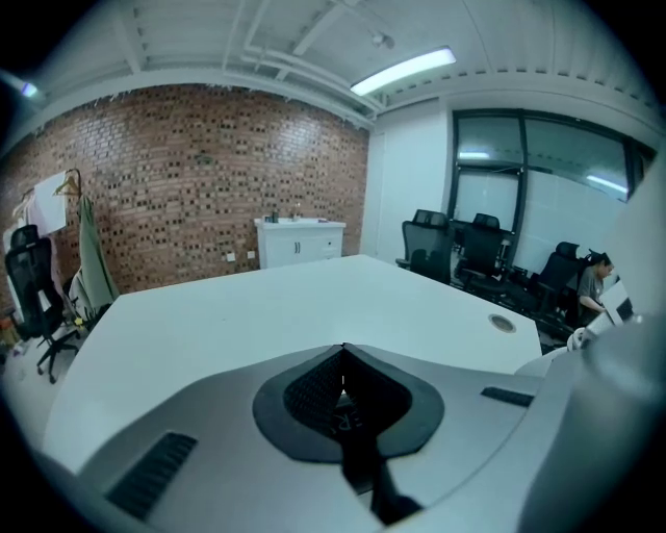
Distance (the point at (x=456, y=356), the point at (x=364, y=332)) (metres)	0.14
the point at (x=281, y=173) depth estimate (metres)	1.72
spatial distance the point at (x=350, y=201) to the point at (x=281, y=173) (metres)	1.19
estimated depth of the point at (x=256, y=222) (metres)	1.64
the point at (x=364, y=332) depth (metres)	0.23
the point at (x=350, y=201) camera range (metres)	2.50
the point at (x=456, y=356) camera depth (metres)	0.18
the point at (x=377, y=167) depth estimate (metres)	2.33
